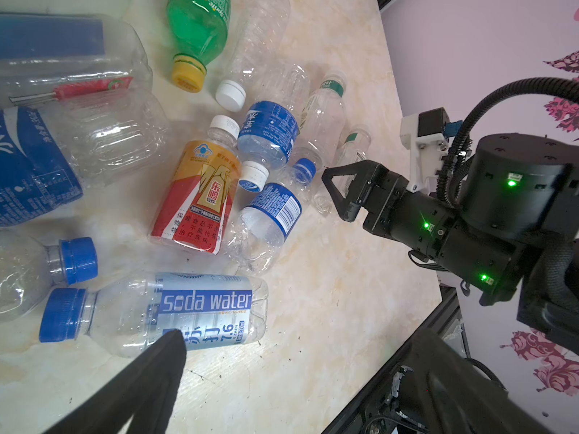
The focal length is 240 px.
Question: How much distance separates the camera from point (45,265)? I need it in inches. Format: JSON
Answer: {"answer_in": 6.7}

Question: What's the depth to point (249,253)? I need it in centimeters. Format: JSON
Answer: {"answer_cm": 24.0}

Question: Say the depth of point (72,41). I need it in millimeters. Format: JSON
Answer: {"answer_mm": 180}

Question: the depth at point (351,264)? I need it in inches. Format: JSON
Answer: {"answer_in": 15.8}

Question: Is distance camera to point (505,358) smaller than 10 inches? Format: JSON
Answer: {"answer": false}

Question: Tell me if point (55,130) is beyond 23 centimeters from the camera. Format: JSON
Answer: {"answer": false}

